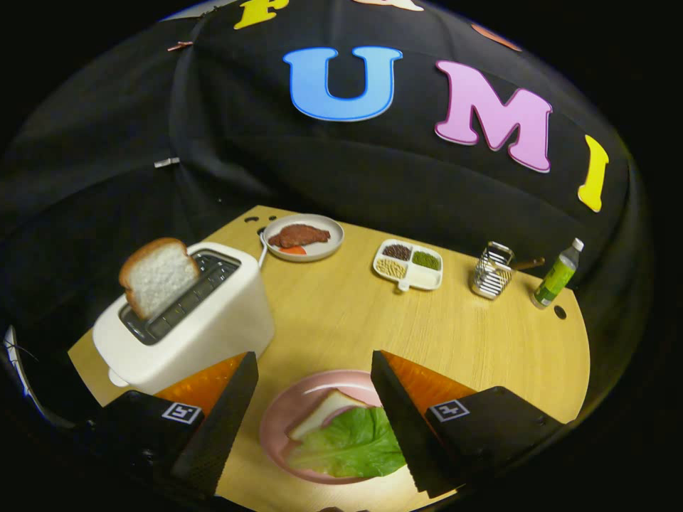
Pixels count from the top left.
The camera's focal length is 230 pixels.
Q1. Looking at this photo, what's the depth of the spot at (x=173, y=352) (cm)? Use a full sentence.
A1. The camera is separated from the spot at (x=173, y=352) by 14.0 centimetres.

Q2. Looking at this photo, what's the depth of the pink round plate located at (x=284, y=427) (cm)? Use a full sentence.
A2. The camera is separated from the pink round plate located at (x=284, y=427) by 20.6 centimetres.

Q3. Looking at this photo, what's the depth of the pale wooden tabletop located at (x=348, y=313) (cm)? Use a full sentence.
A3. The camera is separated from the pale wooden tabletop located at (x=348, y=313) by 40.6 centimetres.

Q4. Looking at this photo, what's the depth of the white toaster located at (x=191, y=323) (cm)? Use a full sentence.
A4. The camera is separated from the white toaster located at (x=191, y=323) by 16.8 centimetres.

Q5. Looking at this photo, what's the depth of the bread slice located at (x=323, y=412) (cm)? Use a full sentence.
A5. The camera is separated from the bread slice located at (x=323, y=412) by 22.6 centimetres.

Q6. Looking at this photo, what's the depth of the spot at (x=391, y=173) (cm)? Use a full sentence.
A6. The camera is separated from the spot at (x=391, y=173) by 59.7 centimetres.

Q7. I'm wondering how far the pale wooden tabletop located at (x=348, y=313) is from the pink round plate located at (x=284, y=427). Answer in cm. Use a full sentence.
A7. The vector from the pink round plate located at (x=284, y=427) to the pale wooden tabletop located at (x=348, y=313) has a length of 24.8 centimetres.

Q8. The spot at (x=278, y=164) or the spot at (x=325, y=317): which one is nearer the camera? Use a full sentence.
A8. From the camera's viewpoint, the closer of the spot at (x=278, y=164) and the spot at (x=325, y=317) is the spot at (x=325, y=317).

